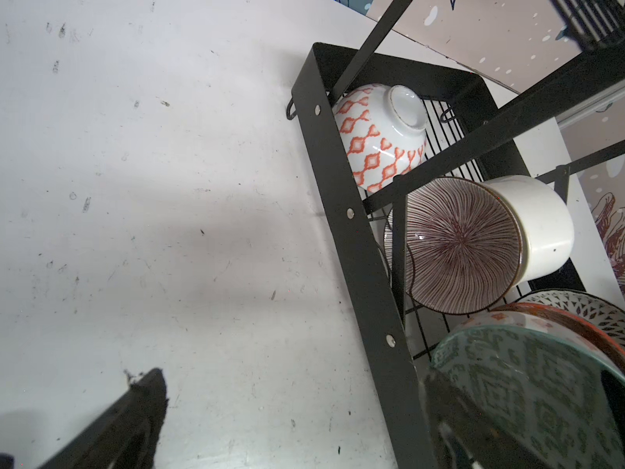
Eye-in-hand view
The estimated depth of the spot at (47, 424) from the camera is 0.146 m.
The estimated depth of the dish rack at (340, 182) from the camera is 0.221 m.
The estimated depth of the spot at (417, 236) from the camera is 0.286 m.
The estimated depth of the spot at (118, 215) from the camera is 0.191 m.
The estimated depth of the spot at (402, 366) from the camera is 0.192 m.
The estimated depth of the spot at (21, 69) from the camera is 0.186 m.
